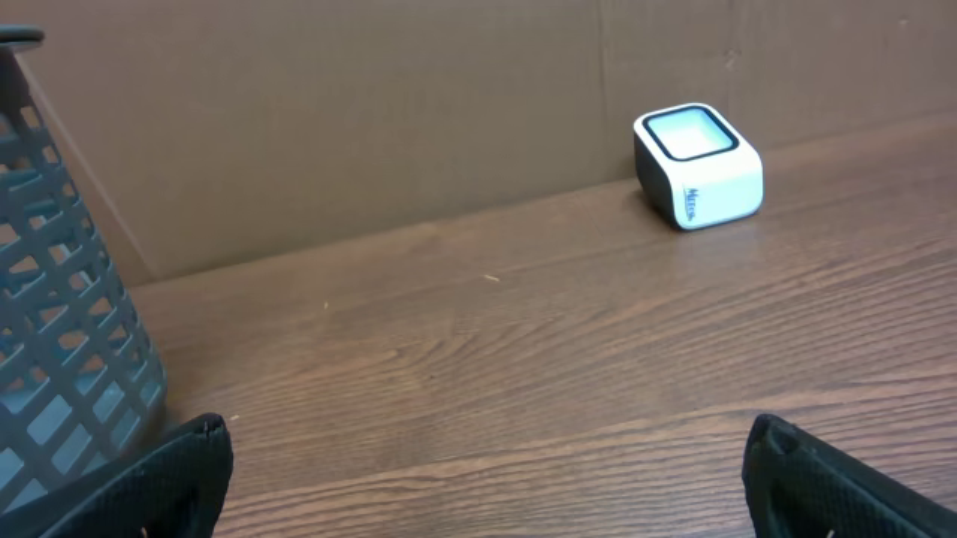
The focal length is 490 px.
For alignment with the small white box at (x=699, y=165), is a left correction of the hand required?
No.
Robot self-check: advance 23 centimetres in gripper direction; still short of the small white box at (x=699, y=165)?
Yes.
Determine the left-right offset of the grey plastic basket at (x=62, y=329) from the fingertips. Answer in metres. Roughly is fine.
0.24 metres left or so.
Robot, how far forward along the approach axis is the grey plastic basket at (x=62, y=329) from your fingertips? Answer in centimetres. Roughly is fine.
The grey plastic basket at (x=62, y=329) is 16 centimetres ahead.
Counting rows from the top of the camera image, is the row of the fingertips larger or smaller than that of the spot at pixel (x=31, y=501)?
The row number is smaller for the fingertips.
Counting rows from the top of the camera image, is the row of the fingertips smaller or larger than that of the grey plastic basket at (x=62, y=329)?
The row number is larger for the fingertips.
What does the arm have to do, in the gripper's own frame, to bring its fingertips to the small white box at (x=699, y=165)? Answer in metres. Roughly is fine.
In the gripper's own frame, the offset from the fingertips to the small white box at (x=699, y=165) is 0.21 metres right, 0.04 metres down and 0.38 metres forward.
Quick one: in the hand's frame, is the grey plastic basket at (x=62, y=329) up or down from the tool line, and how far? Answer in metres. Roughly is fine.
The gripper's vertical error to the grey plastic basket at (x=62, y=329), expressed in its own frame, is 0.08 metres down.
